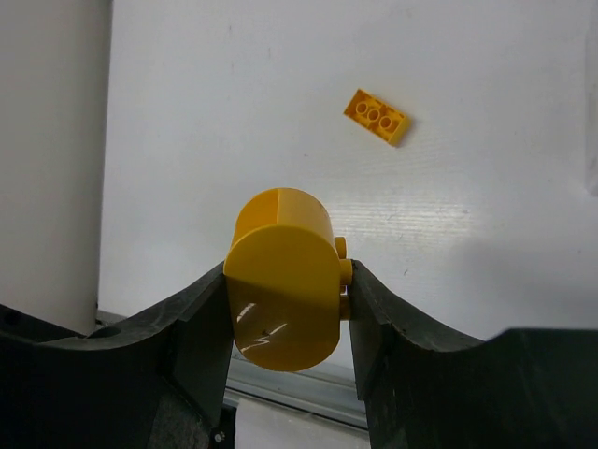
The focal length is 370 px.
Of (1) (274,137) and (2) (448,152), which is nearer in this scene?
(2) (448,152)

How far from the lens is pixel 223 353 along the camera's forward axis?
0.119 m

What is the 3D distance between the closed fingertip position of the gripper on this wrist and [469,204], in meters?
0.252

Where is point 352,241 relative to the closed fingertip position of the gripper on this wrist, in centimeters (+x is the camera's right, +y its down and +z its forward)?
(5.5, 0.3, 25.2)

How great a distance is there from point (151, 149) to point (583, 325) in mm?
596

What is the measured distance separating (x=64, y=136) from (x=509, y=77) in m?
0.721

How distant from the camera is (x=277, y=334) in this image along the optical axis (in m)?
0.130

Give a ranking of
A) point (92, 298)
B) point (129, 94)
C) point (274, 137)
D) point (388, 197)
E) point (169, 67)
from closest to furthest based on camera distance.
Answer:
point (388, 197)
point (274, 137)
point (169, 67)
point (129, 94)
point (92, 298)

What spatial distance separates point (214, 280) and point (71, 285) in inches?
27.90

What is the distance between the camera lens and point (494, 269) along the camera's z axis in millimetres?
328

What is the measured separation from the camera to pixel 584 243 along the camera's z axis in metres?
0.295

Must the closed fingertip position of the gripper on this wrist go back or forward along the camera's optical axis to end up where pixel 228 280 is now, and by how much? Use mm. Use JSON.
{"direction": "back", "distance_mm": 24}

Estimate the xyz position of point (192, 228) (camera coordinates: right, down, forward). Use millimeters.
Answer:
(-166, 10, 533)

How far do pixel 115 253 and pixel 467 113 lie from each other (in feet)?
1.916

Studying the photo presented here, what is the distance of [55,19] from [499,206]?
795 mm

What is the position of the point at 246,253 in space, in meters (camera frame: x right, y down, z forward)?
(-0.020, 0.010, 0.118)

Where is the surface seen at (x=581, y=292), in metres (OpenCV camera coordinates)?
(0.223, 0.057, 0.294)

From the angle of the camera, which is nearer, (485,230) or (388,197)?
(485,230)

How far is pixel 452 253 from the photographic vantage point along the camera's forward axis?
0.347m

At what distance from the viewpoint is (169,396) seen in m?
0.074

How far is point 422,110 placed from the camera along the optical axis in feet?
1.210

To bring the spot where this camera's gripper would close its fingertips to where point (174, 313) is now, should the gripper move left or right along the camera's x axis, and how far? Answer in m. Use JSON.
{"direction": "left", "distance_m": 0.027}

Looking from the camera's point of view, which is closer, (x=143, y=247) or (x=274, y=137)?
(x=274, y=137)

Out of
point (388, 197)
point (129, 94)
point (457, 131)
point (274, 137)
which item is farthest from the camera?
point (129, 94)

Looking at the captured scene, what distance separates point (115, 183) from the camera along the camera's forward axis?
25.28 inches

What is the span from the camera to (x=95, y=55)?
71.9 centimetres

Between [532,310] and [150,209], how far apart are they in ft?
1.739
